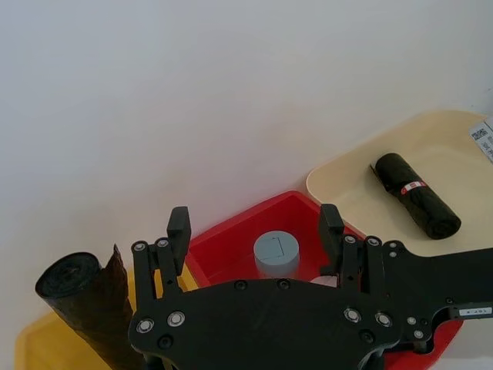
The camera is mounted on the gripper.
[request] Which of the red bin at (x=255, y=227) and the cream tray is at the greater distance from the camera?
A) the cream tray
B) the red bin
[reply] A
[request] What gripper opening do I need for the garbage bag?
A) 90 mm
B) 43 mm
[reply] B
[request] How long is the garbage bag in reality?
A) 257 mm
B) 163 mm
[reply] B
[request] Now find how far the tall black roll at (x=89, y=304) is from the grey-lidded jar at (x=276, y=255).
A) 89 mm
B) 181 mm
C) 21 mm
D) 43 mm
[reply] B
